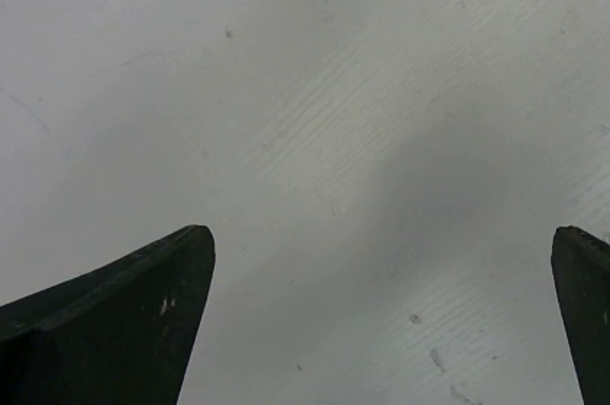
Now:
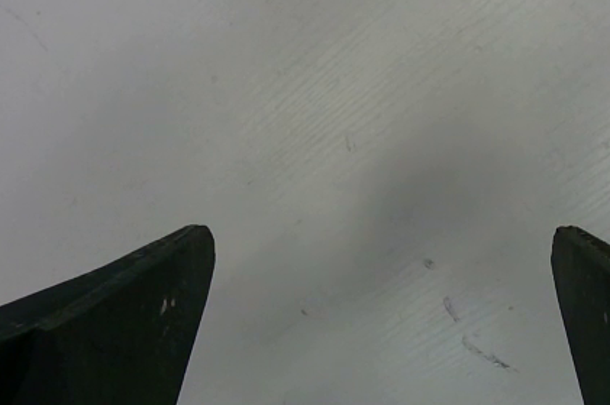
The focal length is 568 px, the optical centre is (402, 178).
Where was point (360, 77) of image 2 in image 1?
[340, 147]
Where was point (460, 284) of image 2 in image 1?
[445, 336]
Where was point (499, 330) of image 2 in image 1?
[484, 378]
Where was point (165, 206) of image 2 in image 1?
hidden
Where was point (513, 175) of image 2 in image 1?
[490, 233]
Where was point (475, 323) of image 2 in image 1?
[462, 372]
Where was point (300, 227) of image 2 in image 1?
[293, 288]
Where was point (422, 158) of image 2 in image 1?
[403, 220]
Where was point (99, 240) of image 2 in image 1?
hidden
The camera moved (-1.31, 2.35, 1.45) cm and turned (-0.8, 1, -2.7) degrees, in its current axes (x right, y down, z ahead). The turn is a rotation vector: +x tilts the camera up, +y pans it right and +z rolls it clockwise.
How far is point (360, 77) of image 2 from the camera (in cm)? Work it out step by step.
Match in image 1: (340, 147)
Lens distortion: small
Corrected for the turn = (340, 147) rotated by (0.8, -1, 2.7) degrees = (332, 136)
Disparity in y = 136 - 77 = 59 px
Pixels from centre = 136 - 178 = -42 px
Depth = (focal length · move down - pixels from centre · move ahead) / disparity = (568 · 2.35 - (-42) · 1.45) / 59 = (1334.8 - (-60.9)) / 59 = 1395.7 / 59 = 23.7 cm
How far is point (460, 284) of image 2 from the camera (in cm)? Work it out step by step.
Match in image 1: (445, 336)
Lens distortion: small
Corrected for the turn = (445, 336) rotated by (0.8, -1, 2.7) degrees = (428, 329)
Disparity in y = 329 - 284 = 45 px
Pixels from centre = 329 - 178 = 151 px
Depth = (focal length · move down - pixels from centre · move ahead) / disparity = (568 · 2.35 - 151 · 1.45) / 45 = (1334.8 - 218.95) / 45 = 1115.85 / 45 = 24.8 cm
